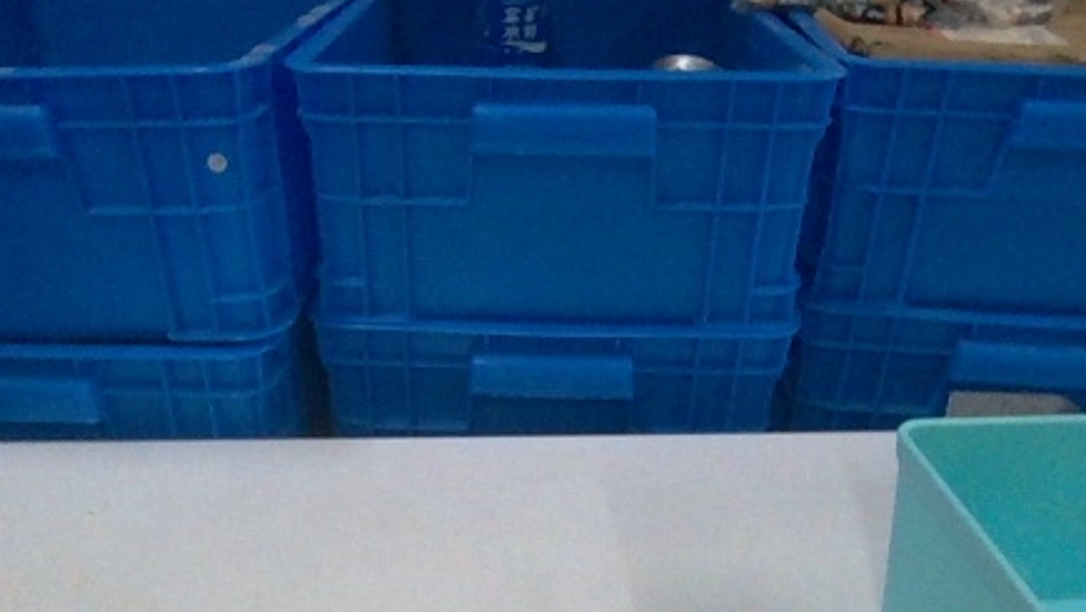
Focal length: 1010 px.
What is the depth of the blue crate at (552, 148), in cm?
57.3
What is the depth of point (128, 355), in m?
0.586
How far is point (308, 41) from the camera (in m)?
0.610
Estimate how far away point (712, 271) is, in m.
0.609
